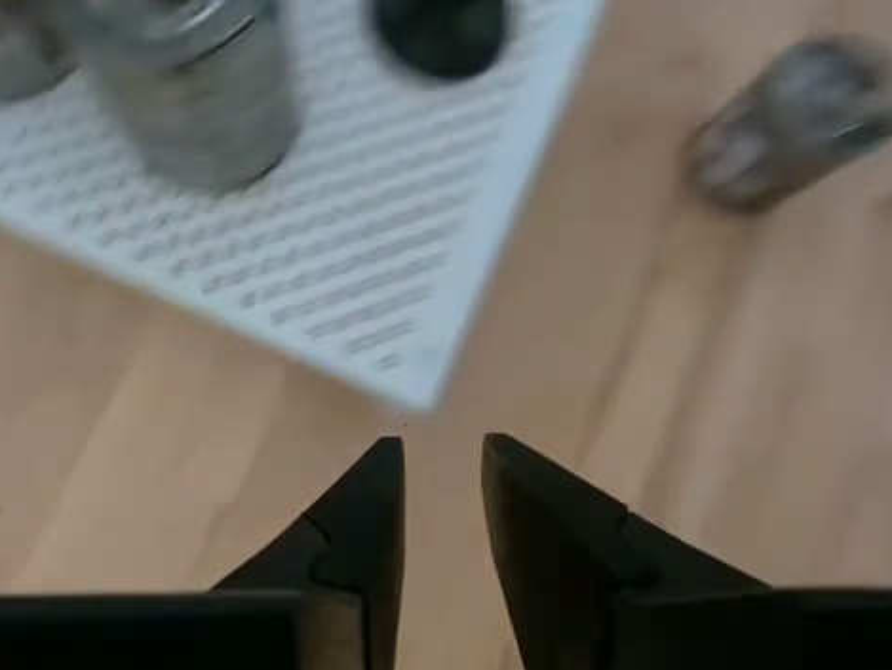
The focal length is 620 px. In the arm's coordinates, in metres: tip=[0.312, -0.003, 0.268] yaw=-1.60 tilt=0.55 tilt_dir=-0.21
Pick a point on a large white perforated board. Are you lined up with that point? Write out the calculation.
Large white perforated board: at (331, 259)
Spot straight below the gripper: (351, 463)
Offset right in the image ≈ -0.016 m
Offset up in the image ≈ 0.083 m
Image right, in the arm's axes = (cos(yaw), sin(yaw)) = (cos(-1.60), sin(-1.60)) = (-0.029, -1.000)
Image up, in the arm's axes = (-sin(yaw), cos(yaw)) = (1.000, -0.029)
Move = offset right × image right + offset up × image up = -0.016 × (-0.029, -1.000) + 0.083 × (1.000, -0.029) = (0.083, 0.014) m
Goal = tip + move = (0.312, -0.003) + (0.083, 0.014) = (0.395, 0.011) m
Distance to move = √(0.083² + 0.014²) = 0.084 m
Lined up (within 0.02 m)? 0.084 ≥ 0.02, so no
